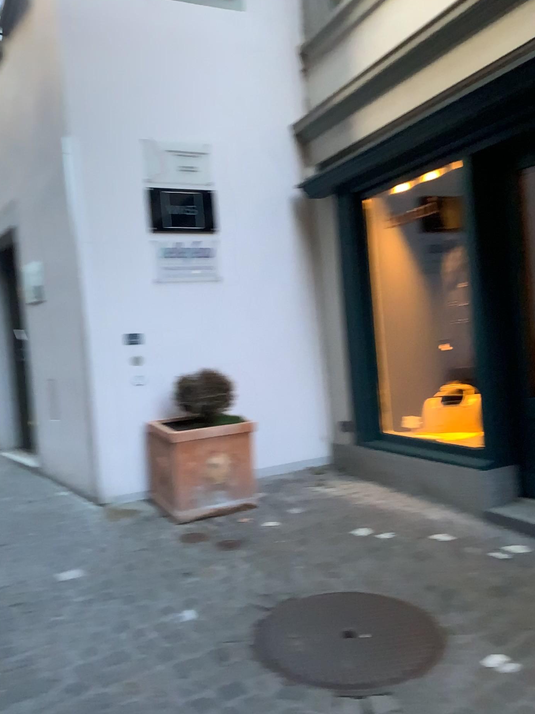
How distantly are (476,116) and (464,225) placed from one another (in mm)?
626

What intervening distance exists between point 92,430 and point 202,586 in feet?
5.31

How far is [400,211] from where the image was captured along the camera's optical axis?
4.74m

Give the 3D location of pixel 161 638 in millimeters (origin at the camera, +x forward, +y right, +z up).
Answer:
(2406, -412, -1095)

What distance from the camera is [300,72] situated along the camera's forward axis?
15.6 feet

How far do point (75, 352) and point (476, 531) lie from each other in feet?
8.74

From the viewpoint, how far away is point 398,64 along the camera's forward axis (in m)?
3.62

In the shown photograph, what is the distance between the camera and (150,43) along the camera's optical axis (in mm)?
4289

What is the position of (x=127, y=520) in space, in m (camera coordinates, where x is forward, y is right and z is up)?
(3.84, -0.87, -1.01)

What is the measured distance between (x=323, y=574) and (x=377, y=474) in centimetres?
145

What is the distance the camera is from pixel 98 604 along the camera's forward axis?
2.72 m

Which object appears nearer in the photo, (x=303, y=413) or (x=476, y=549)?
(x=476, y=549)

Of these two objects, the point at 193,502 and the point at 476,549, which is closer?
the point at 476,549

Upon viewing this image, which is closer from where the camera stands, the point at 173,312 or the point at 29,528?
the point at 29,528

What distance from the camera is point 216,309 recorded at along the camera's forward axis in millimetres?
4530

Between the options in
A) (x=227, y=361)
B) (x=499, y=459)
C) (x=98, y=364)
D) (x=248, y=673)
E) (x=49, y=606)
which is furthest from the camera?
(x=227, y=361)

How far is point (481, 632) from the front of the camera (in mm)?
2286

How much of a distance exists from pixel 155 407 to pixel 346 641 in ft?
7.92

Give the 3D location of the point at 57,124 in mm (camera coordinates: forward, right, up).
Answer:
(4039, -1384, 1532)

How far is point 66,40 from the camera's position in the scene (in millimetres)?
4069

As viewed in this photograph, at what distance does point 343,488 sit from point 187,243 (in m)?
2.07

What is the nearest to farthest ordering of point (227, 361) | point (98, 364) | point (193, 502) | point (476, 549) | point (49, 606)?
point (49, 606), point (476, 549), point (193, 502), point (98, 364), point (227, 361)

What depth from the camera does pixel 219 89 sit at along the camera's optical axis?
4.52 metres
